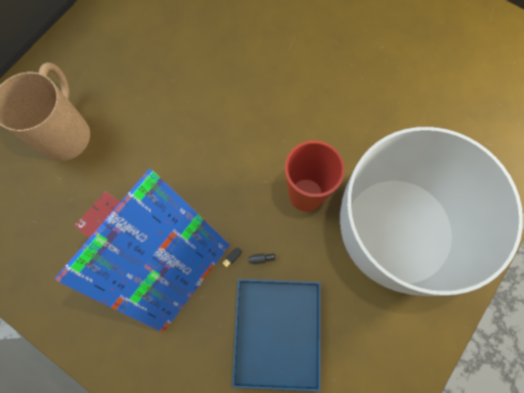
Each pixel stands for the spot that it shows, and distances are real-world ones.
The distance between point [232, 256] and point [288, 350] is 13.9 centimetres.
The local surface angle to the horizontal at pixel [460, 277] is 82°.
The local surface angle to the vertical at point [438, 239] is 90°.
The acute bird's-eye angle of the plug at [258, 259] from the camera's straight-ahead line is 85°.
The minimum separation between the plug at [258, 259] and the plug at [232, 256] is 1.1 centimetres.
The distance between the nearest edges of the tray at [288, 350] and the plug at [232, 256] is 2.3 centimetres.
